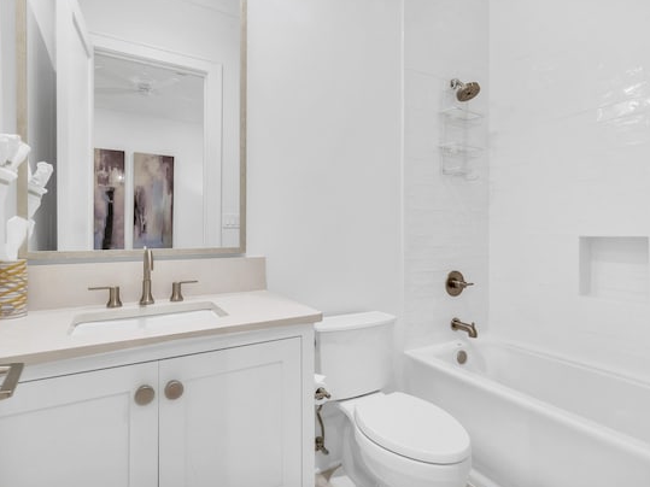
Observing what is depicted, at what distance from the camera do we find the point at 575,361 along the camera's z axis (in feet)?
6.26

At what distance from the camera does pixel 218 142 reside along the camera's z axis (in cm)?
152

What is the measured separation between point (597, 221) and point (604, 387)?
0.80 metres

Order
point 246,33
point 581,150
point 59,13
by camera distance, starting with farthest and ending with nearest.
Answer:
1. point 581,150
2. point 246,33
3. point 59,13

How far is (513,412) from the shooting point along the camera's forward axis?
1.47m

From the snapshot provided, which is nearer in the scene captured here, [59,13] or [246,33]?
[59,13]

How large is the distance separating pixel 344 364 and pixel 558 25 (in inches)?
82.9

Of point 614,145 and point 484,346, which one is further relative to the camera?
point 484,346

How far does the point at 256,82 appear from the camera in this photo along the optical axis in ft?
5.19

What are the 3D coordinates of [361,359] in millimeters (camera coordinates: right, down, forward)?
(158, 509, 1623)

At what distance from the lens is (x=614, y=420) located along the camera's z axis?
66.9 inches

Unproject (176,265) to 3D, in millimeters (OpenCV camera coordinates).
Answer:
(-566, 85, 1417)

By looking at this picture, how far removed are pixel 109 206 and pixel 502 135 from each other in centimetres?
216

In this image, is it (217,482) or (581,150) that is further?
(581,150)

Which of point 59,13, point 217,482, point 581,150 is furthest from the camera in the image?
point 581,150

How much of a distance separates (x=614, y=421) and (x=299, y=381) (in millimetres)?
1561

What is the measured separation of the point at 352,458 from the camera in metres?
1.74

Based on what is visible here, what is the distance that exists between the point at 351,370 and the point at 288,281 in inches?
18.7

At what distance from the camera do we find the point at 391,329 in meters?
1.71

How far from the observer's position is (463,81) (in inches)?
86.8

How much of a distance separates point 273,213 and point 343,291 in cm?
52

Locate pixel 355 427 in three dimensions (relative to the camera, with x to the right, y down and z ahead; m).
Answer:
(0.12, 0.71, 1.44)

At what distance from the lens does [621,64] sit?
175cm
